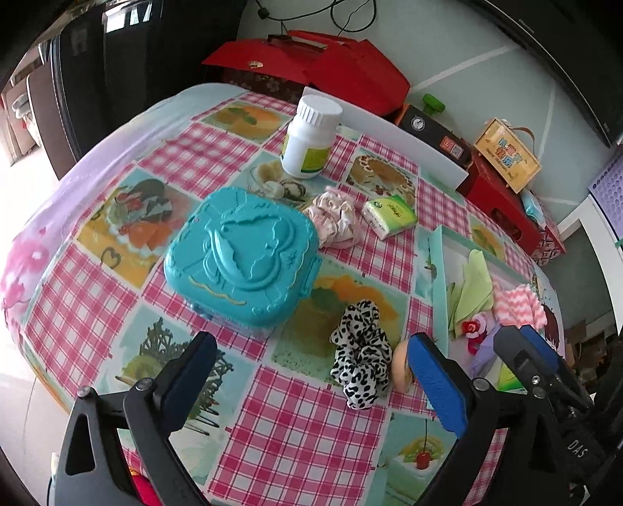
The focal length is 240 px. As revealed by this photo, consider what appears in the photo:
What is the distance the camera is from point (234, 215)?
13.2cm

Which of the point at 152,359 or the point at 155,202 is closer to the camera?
the point at 152,359

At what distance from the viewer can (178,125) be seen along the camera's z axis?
0.28 m

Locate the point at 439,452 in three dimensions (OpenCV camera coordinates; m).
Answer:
(0.134, 0.192, 0.165)

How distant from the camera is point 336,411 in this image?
17.3cm

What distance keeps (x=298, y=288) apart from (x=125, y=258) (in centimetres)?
17.8

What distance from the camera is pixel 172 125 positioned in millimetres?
275

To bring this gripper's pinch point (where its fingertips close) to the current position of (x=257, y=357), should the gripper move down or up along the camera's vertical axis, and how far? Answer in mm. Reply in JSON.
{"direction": "down", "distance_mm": 39}

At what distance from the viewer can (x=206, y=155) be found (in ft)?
0.87

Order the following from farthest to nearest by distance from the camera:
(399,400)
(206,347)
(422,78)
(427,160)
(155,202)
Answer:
(422,78)
(427,160)
(155,202)
(399,400)
(206,347)

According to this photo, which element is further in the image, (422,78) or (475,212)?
(422,78)

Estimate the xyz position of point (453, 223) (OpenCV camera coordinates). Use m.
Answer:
(0.244, -0.076, 0.350)

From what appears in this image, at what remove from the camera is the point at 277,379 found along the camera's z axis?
0.577ft

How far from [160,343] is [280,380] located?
10.5cm

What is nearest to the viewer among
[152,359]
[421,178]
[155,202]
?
[152,359]

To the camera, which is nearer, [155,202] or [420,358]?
[420,358]

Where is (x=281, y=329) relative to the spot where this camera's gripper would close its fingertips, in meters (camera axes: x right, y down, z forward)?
(-0.024, 0.018, 0.068)

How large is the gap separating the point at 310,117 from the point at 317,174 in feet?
0.32

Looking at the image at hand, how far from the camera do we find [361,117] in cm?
41.6

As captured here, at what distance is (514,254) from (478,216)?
0.13 m

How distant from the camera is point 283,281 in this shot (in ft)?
0.41

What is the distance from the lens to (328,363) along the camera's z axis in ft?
0.64

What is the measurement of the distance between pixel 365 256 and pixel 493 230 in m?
0.36

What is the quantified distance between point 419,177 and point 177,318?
42.3 cm

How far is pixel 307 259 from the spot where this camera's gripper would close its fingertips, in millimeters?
40

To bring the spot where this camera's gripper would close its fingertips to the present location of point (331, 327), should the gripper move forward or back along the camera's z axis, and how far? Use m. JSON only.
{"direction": "forward", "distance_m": 0.079}

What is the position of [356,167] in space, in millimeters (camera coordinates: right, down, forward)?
(71, -153, 339)
